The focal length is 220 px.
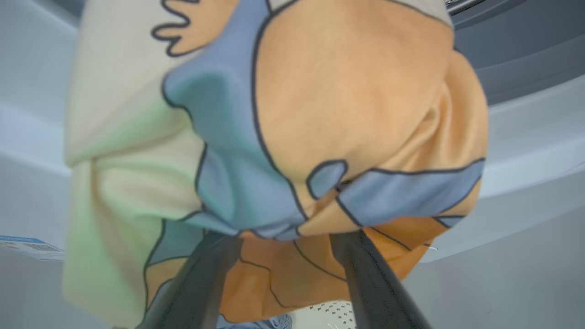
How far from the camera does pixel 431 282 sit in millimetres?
376

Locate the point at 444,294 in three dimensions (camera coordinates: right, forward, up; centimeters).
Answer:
(25.8, 36.8, -22.4)

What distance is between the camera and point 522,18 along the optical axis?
0.358 feet

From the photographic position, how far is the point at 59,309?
0.843ft

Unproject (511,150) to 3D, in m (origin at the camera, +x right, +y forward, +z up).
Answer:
(0.134, 0.131, 0.007)

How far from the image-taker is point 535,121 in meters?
0.11

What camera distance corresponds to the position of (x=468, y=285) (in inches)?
15.17

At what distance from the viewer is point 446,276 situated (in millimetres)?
387

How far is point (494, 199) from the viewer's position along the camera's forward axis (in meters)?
0.16

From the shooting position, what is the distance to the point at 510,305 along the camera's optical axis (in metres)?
0.38

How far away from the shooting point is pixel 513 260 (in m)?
0.44
